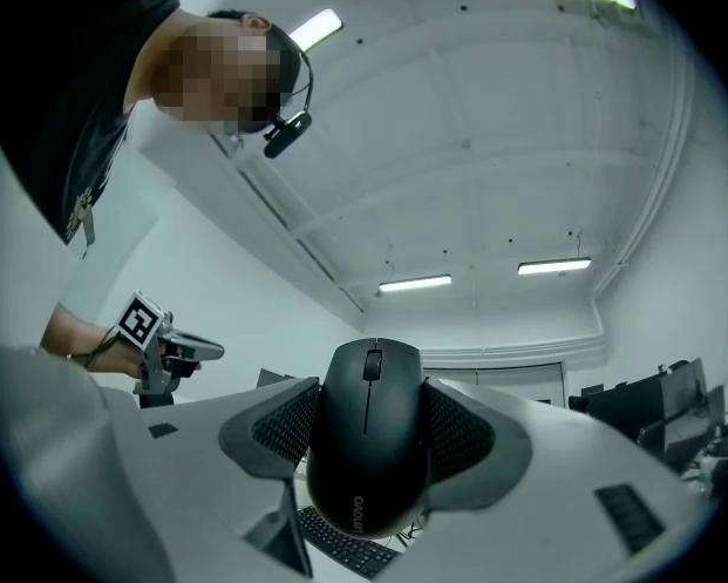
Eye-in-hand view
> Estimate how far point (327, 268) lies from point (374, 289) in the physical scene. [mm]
About 1234 millimetres
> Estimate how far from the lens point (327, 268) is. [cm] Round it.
About 388 centimetres
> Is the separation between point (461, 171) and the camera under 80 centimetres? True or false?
False
